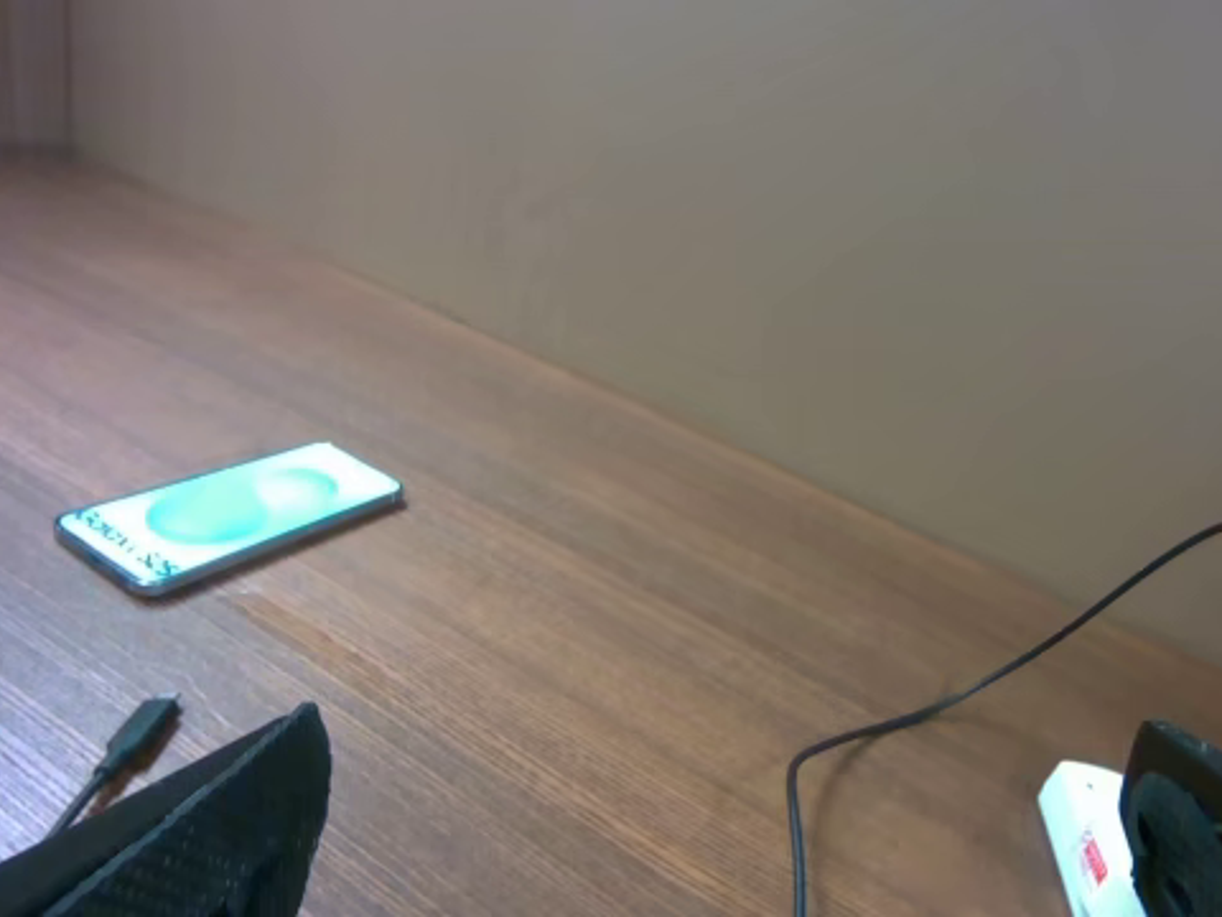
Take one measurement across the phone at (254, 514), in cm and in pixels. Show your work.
Real size ≈ 14.6 cm
Edges: (89, 561), (391, 476)
Apparent size = sqrt((391 - 89)^2 + (561 - 476)^2) = 314 px
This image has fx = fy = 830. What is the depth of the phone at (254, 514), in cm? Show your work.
Depth = focal length * real size / apparent size = 830 * 14.6 / 314 = 38.6 cm
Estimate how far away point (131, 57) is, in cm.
81.3
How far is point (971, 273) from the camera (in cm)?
57.2
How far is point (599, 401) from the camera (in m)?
0.67
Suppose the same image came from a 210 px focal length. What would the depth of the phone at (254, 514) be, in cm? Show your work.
Depth = focal length * real size / apparent size = 210 * 14.6 / 314 = 9.8 cm
